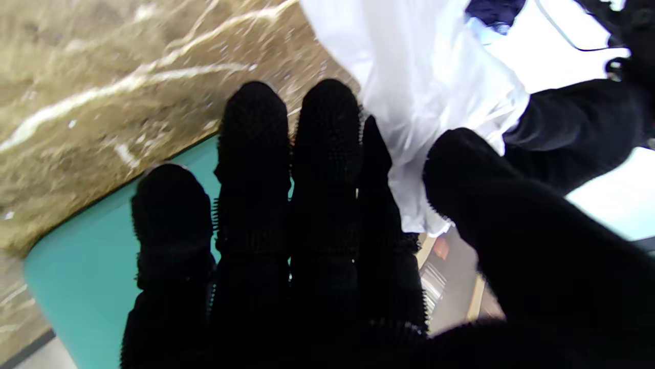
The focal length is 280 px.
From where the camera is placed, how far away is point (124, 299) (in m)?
0.194

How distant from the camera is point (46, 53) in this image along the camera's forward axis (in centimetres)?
11.2

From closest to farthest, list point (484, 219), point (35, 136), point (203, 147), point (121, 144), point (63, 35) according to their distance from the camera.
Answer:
point (484, 219) < point (63, 35) < point (35, 136) < point (121, 144) < point (203, 147)

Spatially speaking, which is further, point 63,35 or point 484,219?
point 63,35

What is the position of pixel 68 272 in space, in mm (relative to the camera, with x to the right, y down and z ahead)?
(-175, 63, 194)

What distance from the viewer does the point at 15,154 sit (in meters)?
0.135

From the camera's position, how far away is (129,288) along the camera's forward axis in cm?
19.7

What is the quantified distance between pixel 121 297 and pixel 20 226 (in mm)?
77

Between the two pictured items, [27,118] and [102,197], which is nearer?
[27,118]

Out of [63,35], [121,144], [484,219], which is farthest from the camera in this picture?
[121,144]

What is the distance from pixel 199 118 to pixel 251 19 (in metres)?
0.093

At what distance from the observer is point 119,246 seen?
0.676 ft

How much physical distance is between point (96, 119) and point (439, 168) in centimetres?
18.2

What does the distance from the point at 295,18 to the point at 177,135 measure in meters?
0.134

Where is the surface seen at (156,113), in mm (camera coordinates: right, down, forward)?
(-111, -48, 192)

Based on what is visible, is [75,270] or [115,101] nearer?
[115,101]

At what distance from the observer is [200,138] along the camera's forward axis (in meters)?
0.264

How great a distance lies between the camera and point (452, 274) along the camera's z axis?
2.610 feet

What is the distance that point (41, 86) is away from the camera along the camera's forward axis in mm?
121

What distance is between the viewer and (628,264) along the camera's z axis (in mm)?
46

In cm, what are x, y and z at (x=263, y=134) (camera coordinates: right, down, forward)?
(-1.6, -1.4, 8.0)

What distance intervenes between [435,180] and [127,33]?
0.500 feet

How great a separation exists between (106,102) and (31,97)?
1.37 inches
